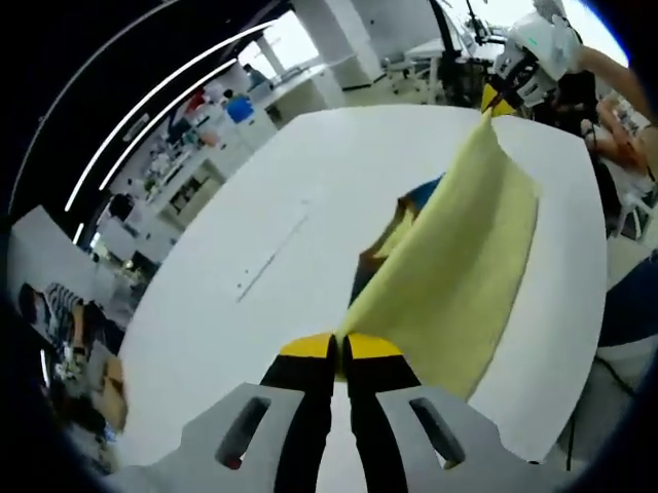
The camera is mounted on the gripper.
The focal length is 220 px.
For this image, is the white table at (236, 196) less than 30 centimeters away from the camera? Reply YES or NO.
NO
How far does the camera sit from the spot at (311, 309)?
The estimated depth of the spot at (311, 309) from the camera is 32.2 centimeters.
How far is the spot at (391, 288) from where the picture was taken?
The image puts the spot at (391, 288) at a depth of 13.2 centimeters.
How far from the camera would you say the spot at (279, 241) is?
The depth of the spot at (279, 241) is 44.6 centimeters.
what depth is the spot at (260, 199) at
The distance between the camera and the spot at (260, 199) comes out to 59.0 centimeters.
